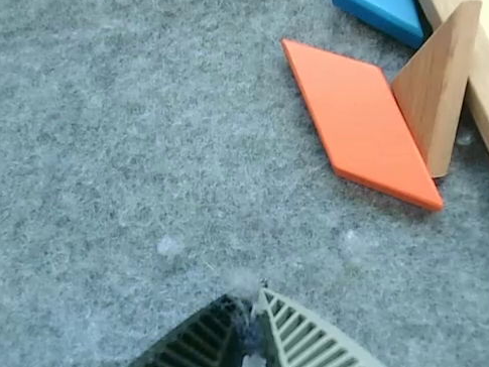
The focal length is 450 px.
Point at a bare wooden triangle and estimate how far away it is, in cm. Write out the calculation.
Location: (440, 88)
Edges: (396, 75), (465, 90)
Size in pixels = √((465 - 396)² + (90 - 75)²) = 71 px
True size ≈ 2.3 cm
Depth = focal length · true size / size in pixels = 450 · 2.3 / 71 = 14.6 cm
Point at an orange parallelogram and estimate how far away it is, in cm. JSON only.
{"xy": [362, 124], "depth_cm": 14.3}
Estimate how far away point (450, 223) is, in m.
0.141
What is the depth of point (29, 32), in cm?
18.8
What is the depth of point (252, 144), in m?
0.159
